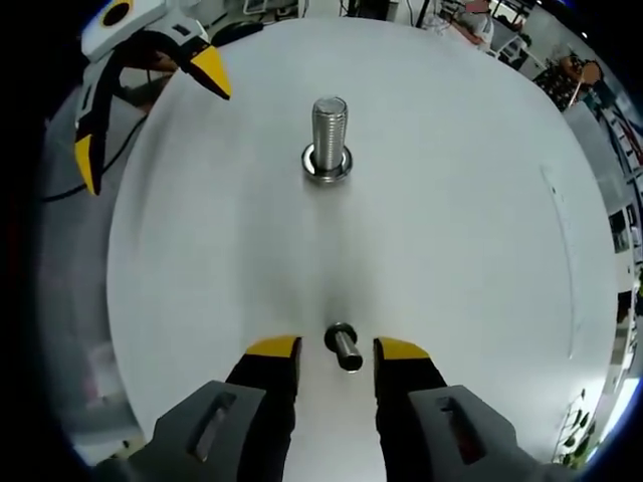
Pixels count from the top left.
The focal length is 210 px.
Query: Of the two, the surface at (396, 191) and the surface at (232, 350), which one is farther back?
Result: surface at (396, 191)
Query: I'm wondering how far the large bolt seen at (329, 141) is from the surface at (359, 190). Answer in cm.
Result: 5.1
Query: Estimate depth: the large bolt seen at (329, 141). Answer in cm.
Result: 11.3
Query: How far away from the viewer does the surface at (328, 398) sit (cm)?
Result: 12.0
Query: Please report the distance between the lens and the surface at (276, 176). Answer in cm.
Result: 15.6
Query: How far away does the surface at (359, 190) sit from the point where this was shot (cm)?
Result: 15.5
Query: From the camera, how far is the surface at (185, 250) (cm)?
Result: 14.0
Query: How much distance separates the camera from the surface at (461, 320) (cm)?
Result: 13.4
